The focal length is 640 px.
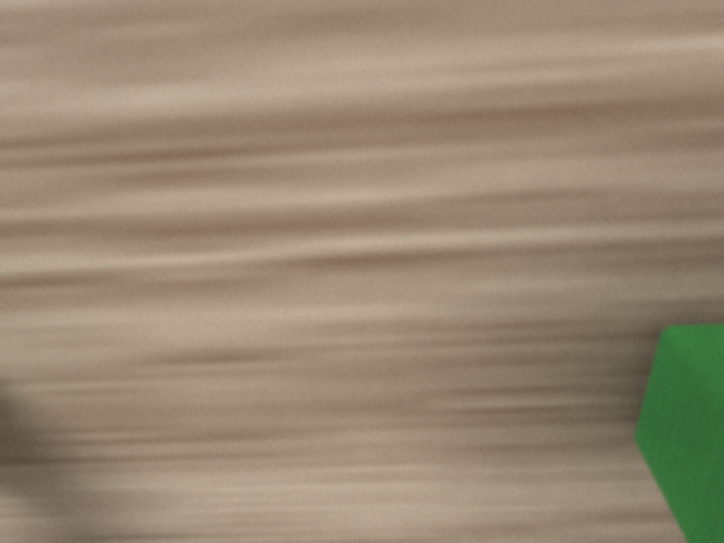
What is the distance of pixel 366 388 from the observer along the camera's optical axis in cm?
9.1

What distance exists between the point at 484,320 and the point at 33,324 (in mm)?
60

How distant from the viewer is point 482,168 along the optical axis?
0.241 feet

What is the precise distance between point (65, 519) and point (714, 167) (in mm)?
110

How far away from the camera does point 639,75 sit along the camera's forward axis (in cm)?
6.8

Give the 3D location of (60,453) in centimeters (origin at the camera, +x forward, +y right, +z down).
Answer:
(9.9, -4.7, 2.8)

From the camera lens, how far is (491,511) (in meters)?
0.103

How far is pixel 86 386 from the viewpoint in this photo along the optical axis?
0.302 ft

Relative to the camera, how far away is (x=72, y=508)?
0.106 m

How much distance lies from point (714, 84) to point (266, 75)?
0.156ft

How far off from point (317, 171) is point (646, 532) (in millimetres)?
81

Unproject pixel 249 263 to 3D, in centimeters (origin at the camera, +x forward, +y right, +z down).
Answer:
(8.1, -1.4, -0.1)

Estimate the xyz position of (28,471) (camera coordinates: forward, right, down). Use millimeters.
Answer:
(101, -53, 32)

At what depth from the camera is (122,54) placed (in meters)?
0.068

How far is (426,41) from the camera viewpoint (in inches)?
2.62

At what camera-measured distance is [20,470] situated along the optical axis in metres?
0.101
